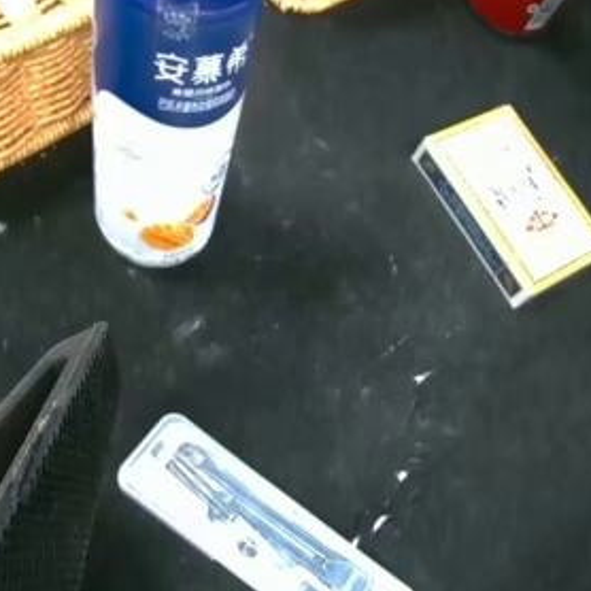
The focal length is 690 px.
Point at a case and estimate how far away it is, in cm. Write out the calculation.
Location: (266, 545)
Endpoints: (245, 583), (301, 509)
Apparent size = √((301 - 245)² + (583 - 509)²) = 93 px
Physical size ≈ 3.5 cm
Depth = focal length × physical size / apparent size = 690 × 3.5 / 93 = 26.0 cm
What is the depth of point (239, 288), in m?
0.31
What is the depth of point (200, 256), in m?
0.31
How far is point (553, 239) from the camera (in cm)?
34.6
